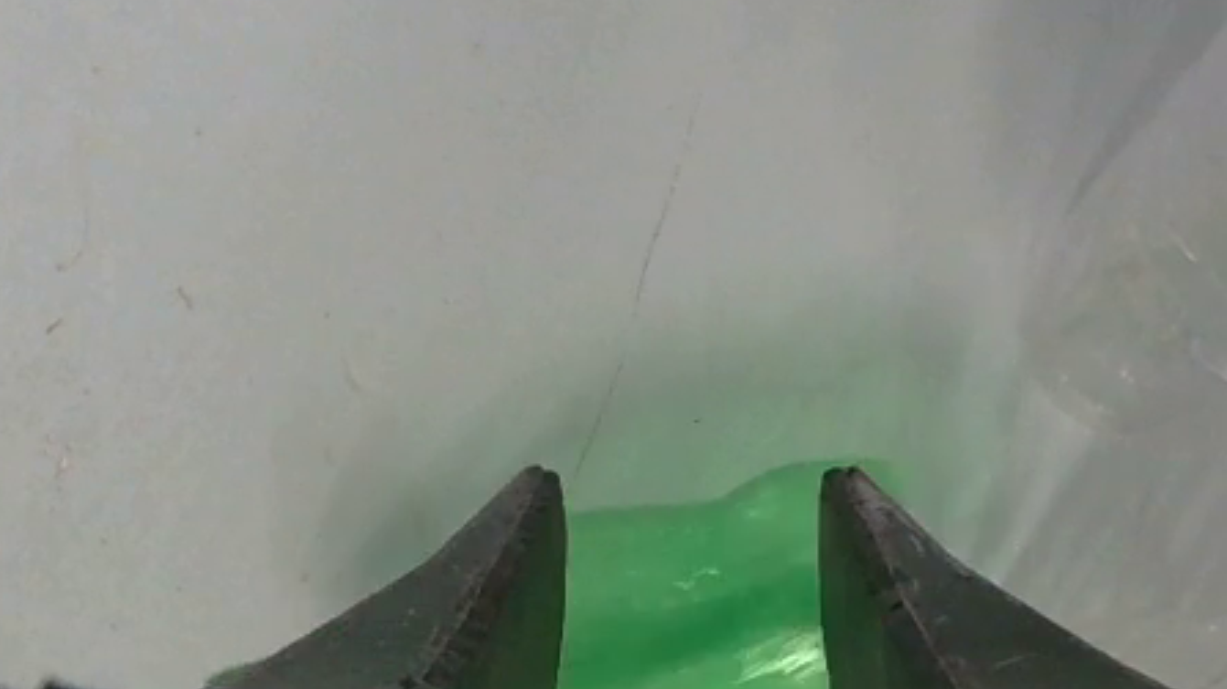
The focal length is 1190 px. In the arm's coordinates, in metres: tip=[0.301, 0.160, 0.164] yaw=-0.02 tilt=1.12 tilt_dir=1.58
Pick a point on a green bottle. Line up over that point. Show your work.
Green bottle: pixel (695, 673)
Spot straight below the gripper: (732, 567)
Offset right in the picture ~ -0.009 m
Offset up in the picture ~ -0.026 m
Picture right, in the arm's axes = (cos(yaw), sin(yaw)) = (cos(-0.02), sin(-0.02)) = (1.000, -0.020)
Picture up, in the arm's axes = (-sin(yaw), cos(yaw)) = (0.020, 1.000)
Move = offset right * picture right + offset up * picture up = -0.009 * (1.000, -0.020) + (-0.026) * (0.020, 1.000) = (-0.010, -0.026) m
Goal = tip + move = (0.301, 0.160) + (-0.010, -0.026) = (0.291, 0.134) m
Length of the move = sqrt((-0.010)**2 + (-0.026)**2) = 0.028 m
Already lined up (within 0.02 m)? 0.028 >= 0.02, so no
